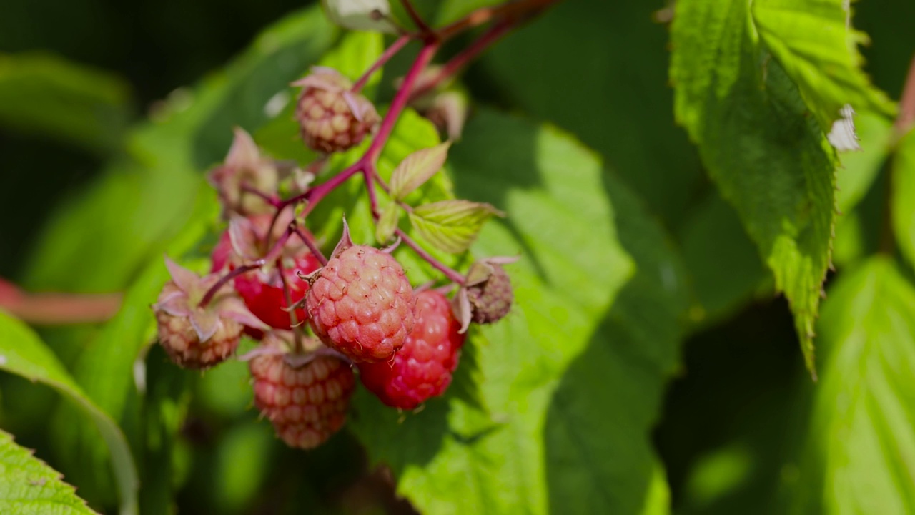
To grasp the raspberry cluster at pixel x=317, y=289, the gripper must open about 2.0 inches.
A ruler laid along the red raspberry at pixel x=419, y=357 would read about 0.7 inches.
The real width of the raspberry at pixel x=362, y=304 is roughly 0.7 inches.
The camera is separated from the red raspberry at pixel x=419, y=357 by 8.0 inches.
